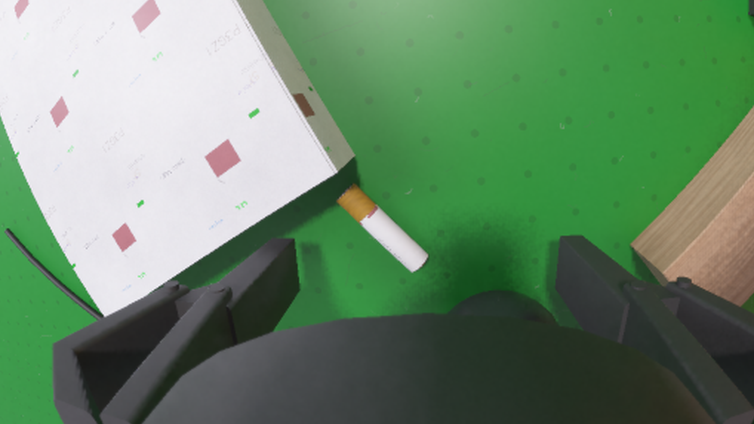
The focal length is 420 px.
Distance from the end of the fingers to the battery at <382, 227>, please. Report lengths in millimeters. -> Approximately 27 mm
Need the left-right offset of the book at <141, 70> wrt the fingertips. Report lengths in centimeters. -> Left by 11 cm
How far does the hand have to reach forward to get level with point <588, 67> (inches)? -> Approximately 1 in
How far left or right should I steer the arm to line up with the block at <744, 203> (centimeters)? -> Right by 13 cm
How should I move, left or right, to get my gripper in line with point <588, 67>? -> Right
